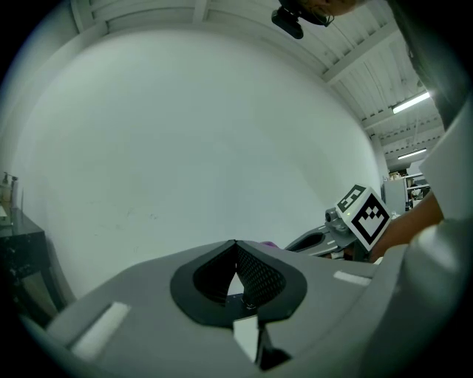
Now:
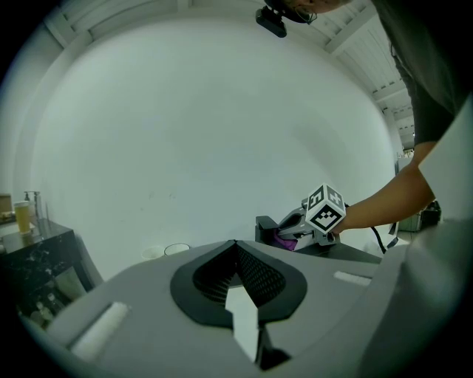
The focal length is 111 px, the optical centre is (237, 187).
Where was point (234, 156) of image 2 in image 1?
[227, 178]
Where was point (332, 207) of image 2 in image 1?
moved
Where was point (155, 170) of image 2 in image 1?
[137, 182]
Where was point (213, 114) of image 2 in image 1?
[209, 130]
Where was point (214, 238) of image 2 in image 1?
hidden
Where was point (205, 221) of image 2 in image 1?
[187, 248]
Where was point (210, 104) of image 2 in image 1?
[208, 118]
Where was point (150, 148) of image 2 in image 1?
[135, 156]
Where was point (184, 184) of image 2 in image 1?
[167, 203]
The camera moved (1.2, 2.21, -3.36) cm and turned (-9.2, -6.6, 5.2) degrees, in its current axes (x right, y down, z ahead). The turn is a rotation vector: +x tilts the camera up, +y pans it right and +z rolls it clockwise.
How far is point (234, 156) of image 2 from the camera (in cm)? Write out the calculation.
Same point in image 1: (227, 178)
Lens distortion: small
Without the rotation = (227, 178) rotated by (9.2, 6.6, -5.2) degrees = (238, 160)
Shift in x = 238 − 234 = 4 px, too small to triangulate
Estimated depth ≈ 36.0 cm
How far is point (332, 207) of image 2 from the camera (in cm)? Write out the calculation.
Same point in image 1: it moved, so can't triangulate
Estimated depth ≈ 18.2 cm
